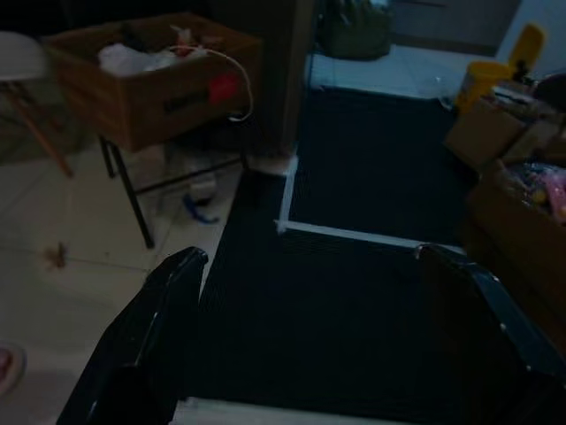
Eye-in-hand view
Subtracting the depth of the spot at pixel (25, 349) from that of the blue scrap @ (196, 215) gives 14.8 inches.
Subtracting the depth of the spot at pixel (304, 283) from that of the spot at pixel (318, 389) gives -7.9 inches.
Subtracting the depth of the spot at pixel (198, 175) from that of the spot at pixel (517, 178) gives -6.9 inches.
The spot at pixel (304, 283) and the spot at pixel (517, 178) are 26.8 inches apart.
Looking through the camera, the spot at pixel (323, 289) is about 40.6 inches away.
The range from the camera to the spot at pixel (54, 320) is 35.8 inches.
